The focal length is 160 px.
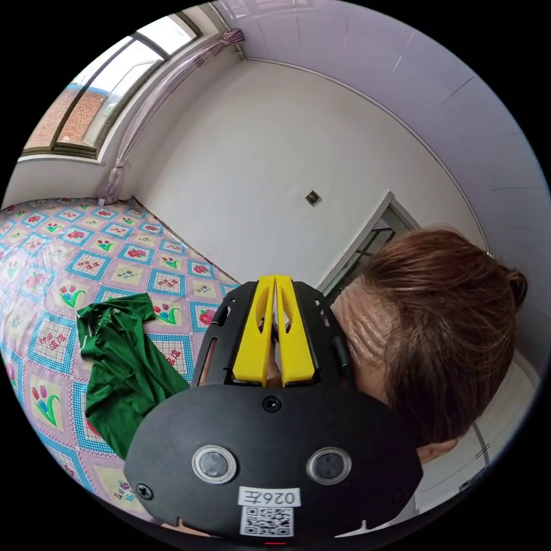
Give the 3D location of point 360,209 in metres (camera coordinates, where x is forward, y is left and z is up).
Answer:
(1.028, -0.609, 0.520)

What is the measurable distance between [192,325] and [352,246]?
1154 mm

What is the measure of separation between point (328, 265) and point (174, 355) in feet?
3.643

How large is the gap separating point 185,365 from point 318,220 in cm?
116.7

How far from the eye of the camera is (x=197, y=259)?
48.65 inches

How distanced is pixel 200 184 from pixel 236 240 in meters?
0.598

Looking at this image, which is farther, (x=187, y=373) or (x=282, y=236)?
(x=282, y=236)

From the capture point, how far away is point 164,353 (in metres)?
0.510

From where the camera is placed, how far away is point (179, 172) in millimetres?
1103

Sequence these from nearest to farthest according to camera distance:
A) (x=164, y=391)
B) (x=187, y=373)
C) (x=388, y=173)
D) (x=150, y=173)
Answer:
1. (x=164, y=391)
2. (x=187, y=373)
3. (x=388, y=173)
4. (x=150, y=173)

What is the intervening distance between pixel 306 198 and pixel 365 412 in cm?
121.3

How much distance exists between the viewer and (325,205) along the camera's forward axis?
1057 mm

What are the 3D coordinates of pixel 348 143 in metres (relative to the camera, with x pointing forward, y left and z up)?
(0.884, -0.531, 1.034)

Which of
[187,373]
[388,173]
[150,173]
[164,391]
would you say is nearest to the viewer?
[164,391]

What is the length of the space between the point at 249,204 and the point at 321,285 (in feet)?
2.699

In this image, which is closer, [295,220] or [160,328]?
[160,328]

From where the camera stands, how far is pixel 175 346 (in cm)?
57.3

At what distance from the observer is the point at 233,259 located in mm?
1266

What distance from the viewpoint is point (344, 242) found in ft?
3.652

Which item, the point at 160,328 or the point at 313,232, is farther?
the point at 313,232

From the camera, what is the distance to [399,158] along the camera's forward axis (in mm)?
843

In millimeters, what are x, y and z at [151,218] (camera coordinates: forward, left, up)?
(1221, 1246, 597)

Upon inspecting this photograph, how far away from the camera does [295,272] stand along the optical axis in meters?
1.225
